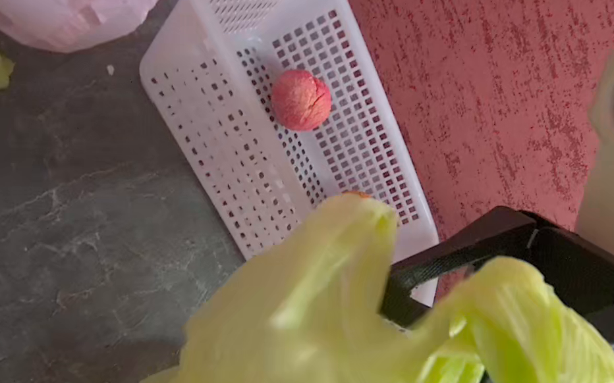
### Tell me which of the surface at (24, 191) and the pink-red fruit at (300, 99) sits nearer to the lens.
the surface at (24, 191)

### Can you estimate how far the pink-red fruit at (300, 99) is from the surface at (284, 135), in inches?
2.0 in

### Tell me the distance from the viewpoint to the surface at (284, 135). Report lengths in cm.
51.2 cm

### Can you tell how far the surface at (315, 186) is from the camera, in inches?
21.2 in

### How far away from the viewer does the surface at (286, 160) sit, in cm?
30.7 cm

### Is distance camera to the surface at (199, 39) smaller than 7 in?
no

